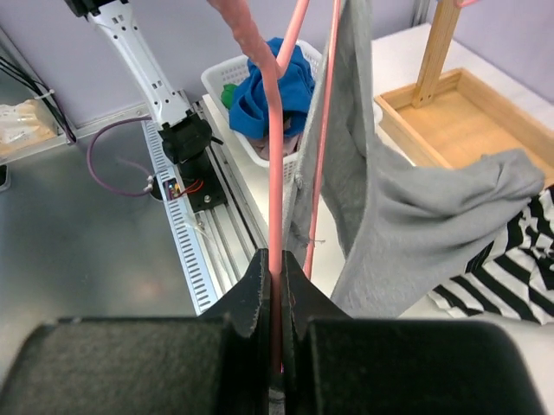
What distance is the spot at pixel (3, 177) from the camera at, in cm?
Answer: The camera is 75.3 cm from the spot at pixel (3, 177).
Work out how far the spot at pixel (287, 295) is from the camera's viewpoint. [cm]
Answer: Depth: 9.2 cm.
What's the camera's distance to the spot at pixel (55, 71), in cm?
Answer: Depth: 73.6 cm.
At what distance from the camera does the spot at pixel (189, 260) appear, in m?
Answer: Depth: 0.601 m.
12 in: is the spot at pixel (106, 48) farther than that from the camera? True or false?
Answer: true
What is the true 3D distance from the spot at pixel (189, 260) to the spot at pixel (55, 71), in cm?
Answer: I get 53.4 cm.
